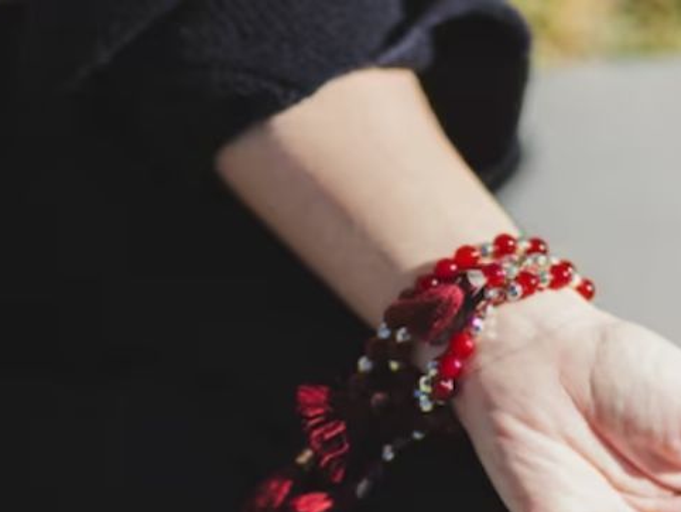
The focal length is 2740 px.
Give me the width of the red tassel located at (427, 311), please. -> 0.017 m
The tassel located at (324, 430) — real length? -> 0.037 m
Estimate the true distance between the red tassel located at (427, 311) and the beaded bracelet located at (399, 386). -> 0.034 m
